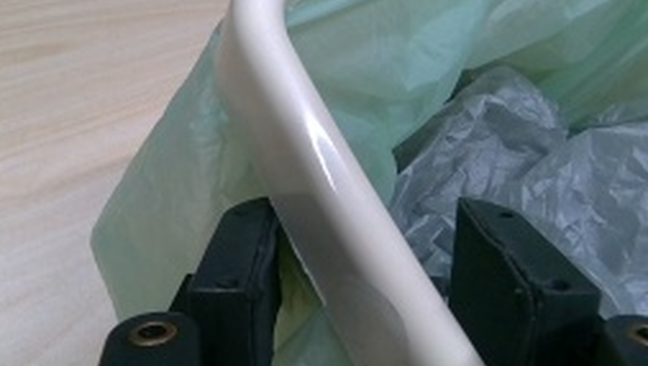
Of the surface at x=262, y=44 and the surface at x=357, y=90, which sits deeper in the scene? the surface at x=357, y=90
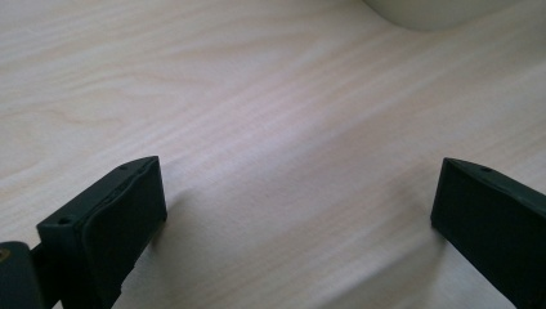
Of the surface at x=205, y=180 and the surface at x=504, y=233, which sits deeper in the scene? the surface at x=205, y=180
